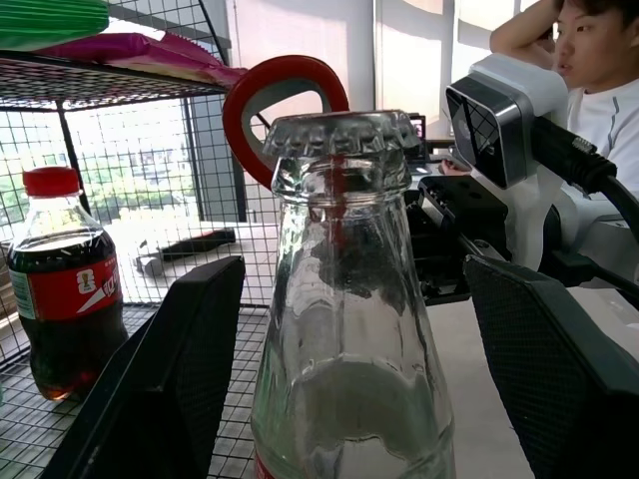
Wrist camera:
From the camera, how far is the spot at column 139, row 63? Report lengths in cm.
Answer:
Approx. 19.5 cm
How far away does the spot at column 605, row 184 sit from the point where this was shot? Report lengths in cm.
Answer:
Approx. 12.9 cm
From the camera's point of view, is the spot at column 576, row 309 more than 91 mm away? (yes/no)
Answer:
No
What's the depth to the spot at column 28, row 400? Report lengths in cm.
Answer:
Approx. 27.2 cm
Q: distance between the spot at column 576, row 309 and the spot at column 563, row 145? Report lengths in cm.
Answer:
Approx. 9.4 cm
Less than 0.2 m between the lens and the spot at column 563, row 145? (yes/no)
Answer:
Yes
